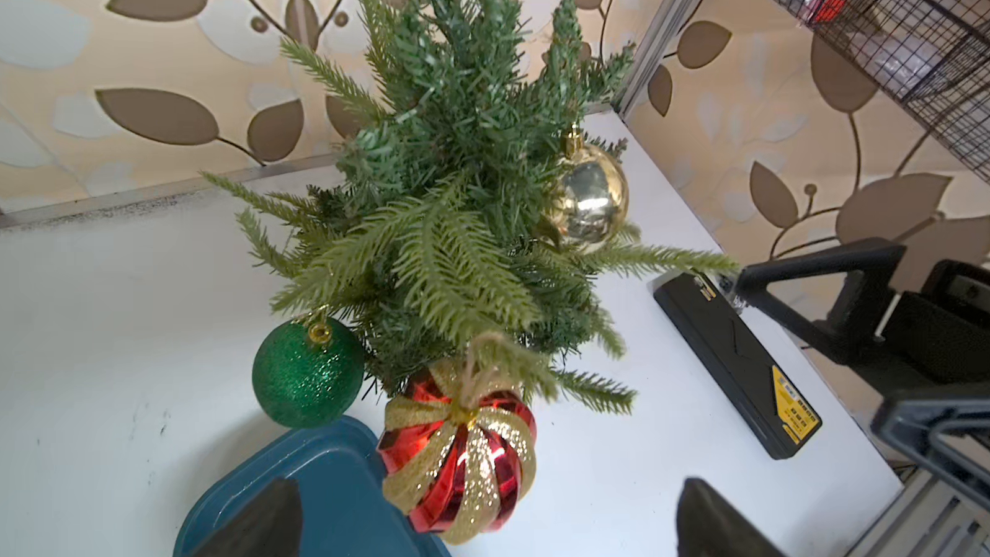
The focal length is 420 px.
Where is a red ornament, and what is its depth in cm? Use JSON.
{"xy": [455, 448], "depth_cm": 16.5}
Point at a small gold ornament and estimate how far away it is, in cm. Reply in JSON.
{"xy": [587, 213], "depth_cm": 22.3}
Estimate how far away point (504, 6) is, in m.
0.17
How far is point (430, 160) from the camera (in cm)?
21.2
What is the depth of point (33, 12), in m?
0.36
